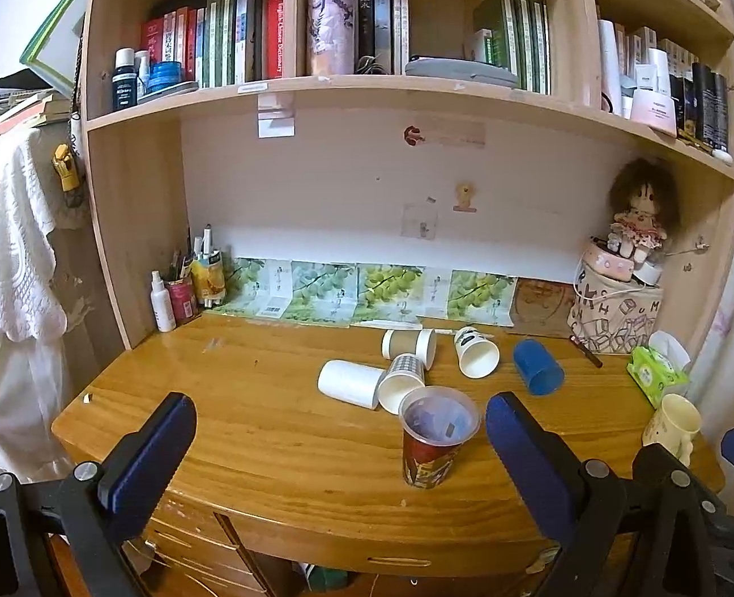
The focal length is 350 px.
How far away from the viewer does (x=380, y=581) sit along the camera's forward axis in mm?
781

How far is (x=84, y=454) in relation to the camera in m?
0.352

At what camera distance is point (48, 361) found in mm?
433

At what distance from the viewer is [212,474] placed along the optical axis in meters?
0.370

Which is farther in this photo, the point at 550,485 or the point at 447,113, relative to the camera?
the point at 447,113

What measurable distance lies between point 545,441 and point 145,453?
10.7cm

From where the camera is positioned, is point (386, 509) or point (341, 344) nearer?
point (386, 509)

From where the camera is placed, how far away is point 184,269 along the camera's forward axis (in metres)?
0.664

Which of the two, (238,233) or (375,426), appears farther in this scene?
(238,233)

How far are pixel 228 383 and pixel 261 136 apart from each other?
19.96 inches

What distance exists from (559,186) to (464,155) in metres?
0.222

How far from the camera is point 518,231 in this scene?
692mm

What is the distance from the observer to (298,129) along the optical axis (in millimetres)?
651

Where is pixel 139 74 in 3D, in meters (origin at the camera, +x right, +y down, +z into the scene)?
(-0.399, -0.406, 0.427)

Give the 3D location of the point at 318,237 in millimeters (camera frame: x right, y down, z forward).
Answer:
(-107, -133, 751)

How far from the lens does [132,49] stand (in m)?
0.397

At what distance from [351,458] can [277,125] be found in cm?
64.0
